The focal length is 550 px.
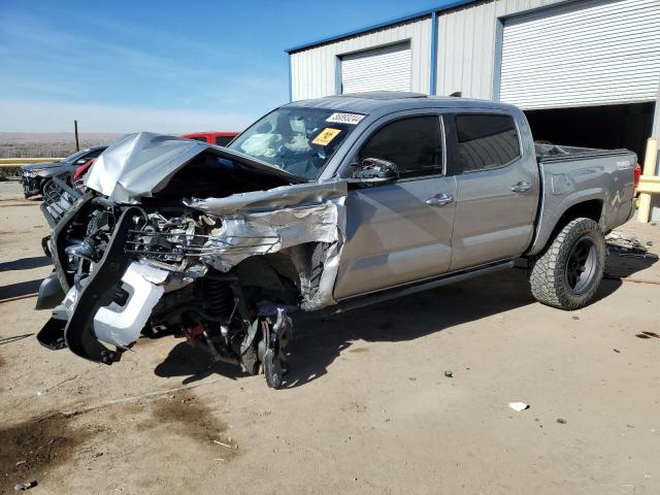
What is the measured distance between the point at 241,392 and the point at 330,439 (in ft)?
2.73

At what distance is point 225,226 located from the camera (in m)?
3.24

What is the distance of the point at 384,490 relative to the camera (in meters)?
2.78

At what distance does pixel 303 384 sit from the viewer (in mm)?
3895

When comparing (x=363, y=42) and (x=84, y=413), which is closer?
(x=84, y=413)

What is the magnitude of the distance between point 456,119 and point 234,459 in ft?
10.2

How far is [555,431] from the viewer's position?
3.29 meters

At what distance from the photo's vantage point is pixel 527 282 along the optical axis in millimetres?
6461

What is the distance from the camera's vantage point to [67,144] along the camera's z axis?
234 feet

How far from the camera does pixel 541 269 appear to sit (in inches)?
208

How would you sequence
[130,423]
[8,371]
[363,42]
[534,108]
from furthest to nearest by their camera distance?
[363,42], [534,108], [8,371], [130,423]

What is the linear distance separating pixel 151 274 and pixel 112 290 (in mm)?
277

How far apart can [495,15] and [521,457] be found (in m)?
11.5

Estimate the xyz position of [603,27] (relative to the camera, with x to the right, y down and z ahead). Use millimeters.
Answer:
(5452, -4384, 11000)

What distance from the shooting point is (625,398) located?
367 centimetres

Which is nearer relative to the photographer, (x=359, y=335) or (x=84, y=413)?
(x=84, y=413)

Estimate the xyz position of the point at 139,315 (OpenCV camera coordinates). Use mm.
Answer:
(-1091, 387, 3168)

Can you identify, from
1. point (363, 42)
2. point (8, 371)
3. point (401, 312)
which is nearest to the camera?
point (8, 371)

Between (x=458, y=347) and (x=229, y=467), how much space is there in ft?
7.46

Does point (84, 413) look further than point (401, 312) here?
No

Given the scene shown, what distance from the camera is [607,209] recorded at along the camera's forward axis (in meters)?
5.64

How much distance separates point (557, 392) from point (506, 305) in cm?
189

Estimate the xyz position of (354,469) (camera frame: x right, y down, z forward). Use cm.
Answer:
(13, 118, 294)
